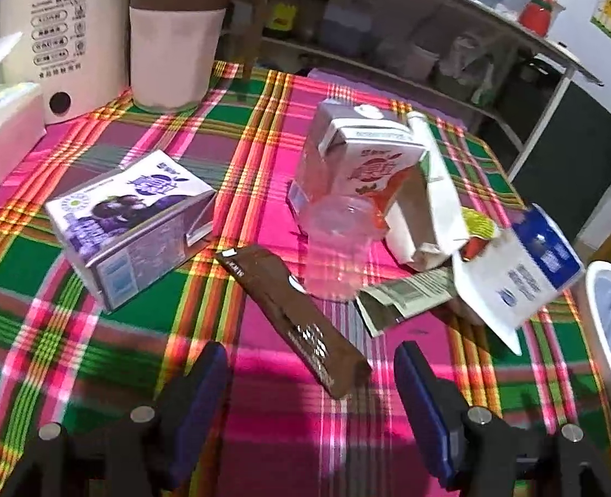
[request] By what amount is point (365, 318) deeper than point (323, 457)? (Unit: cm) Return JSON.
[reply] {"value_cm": 4.8}
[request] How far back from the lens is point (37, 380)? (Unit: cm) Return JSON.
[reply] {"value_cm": 10.2}
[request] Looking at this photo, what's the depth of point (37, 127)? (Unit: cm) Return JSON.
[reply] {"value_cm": 19.5}
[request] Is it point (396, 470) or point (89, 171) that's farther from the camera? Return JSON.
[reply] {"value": "point (89, 171)"}
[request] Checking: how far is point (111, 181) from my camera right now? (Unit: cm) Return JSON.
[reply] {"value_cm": 14.3}
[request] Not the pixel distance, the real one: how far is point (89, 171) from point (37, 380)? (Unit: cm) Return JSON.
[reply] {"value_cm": 14.1}
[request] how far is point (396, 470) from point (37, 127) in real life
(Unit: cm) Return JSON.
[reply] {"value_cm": 32.5}
